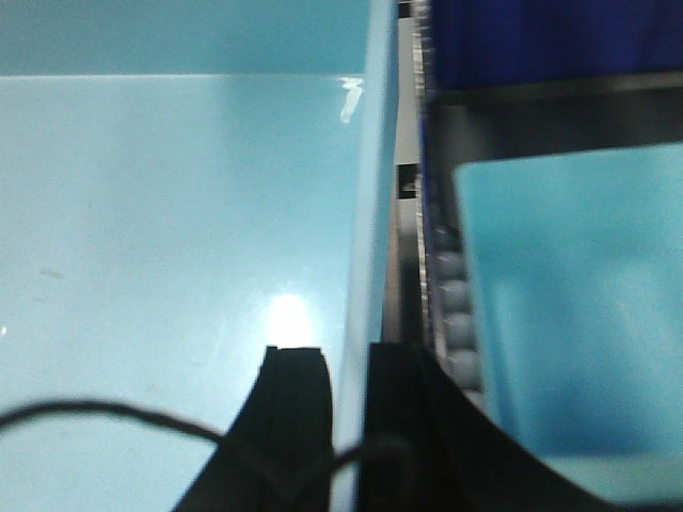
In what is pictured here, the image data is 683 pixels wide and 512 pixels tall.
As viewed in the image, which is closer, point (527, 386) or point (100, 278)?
point (100, 278)

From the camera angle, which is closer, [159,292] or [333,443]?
[333,443]

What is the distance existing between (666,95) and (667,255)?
0.23 m

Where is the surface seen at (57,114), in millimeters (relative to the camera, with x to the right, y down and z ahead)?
(-123, -54, 230)

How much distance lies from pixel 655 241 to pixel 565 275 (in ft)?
0.23

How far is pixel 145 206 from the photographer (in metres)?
0.21

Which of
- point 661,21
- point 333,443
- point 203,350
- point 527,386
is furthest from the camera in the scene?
point 661,21

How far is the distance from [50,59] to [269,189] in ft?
0.37

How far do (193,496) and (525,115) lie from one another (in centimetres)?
56.2

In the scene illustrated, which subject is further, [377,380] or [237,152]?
[237,152]

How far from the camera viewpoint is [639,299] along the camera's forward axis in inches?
15.66

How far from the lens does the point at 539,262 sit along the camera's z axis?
0.42 m

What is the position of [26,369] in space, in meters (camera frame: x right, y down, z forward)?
(-0.130, 0.054, 0.220)

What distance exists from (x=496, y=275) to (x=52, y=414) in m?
0.32

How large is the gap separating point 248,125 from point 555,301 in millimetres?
293

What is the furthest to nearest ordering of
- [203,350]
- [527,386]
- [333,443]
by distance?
[527,386] > [203,350] > [333,443]

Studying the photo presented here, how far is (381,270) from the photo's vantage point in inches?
5.88

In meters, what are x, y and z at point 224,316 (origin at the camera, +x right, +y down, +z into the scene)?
(-0.045, 0.029, 0.202)

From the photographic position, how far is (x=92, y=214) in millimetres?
217

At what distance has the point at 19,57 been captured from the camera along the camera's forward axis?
0.750ft

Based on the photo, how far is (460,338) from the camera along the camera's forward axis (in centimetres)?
41.3

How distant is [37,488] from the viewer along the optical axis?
0.694 ft

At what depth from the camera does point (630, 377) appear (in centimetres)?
36.8
